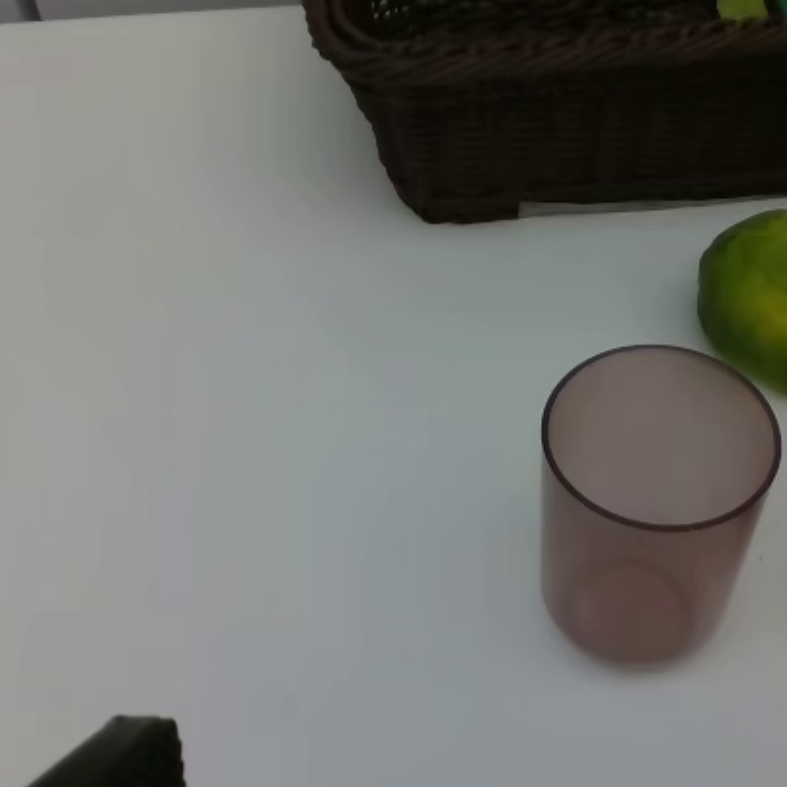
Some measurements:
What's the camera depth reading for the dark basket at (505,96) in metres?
0.452 m
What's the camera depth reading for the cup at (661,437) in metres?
0.359 m
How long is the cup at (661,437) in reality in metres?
0.101 m
